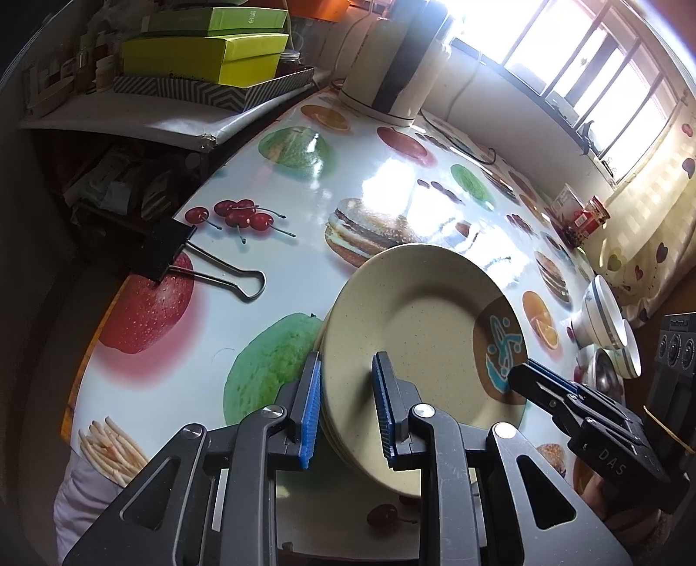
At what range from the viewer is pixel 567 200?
467 mm

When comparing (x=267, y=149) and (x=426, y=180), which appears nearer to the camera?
(x=267, y=149)

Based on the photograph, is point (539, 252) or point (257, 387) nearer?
point (257, 387)

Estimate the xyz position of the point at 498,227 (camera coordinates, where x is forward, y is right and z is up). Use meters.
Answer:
(0.319, 0.211, 0.088)

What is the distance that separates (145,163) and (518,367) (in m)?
0.724

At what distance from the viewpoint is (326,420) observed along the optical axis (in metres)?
0.111

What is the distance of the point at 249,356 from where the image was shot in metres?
0.142

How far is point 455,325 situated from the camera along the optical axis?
0.525 feet

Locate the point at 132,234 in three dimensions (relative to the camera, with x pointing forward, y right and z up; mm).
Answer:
(476, -512, 137)

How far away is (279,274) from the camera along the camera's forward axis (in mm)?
174

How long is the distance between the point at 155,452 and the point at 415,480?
0.441 ft

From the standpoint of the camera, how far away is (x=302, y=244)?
7.59 inches

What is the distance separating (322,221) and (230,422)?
16.1 centimetres

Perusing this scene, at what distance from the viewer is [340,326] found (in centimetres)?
12.4

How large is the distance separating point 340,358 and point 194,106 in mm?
374

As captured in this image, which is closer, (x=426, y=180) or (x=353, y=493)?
(x=353, y=493)

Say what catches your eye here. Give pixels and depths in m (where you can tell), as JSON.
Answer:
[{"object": "black binder clip", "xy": [174, 255], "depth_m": 0.152}, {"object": "kettle", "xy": [391, 65]}, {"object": "fruit-print table", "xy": [304, 243], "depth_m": 0.194}]

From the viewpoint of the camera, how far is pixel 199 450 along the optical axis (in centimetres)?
5.8
